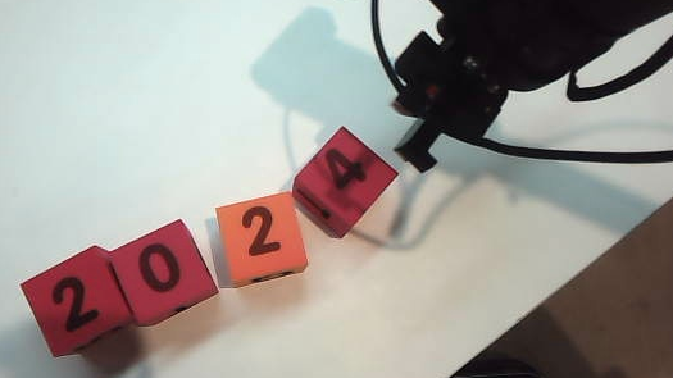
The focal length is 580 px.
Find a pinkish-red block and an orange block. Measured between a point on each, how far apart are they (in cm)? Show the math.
Pinkish-red block: at (346, 177), depth ≈ 38.6 cm
Orange block: at (260, 232), depth ≈ 37.9 cm
Difference in the image plane ≈ 6.7 cm
Depth difference = 38.6 − 37.9 = 0.7 cm
Straight-line distance = √(difference in the image plane² + depth difference²) = √(6.7² + 0.7²) = 6.7 cm
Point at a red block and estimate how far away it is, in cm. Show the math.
Pixel: (74, 299)
Opposite edges: (38, 322), (115, 281)
Size in pixels = √((115 − 38)² + (322 − 281)²) = 87 px
True size ≈ 5.2 cm
Distance = focal length × true size / size in pixels = 580 × 5.2 / 87 = 34.7 cm
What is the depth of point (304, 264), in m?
0.375
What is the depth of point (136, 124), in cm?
44.5
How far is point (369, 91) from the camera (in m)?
0.461
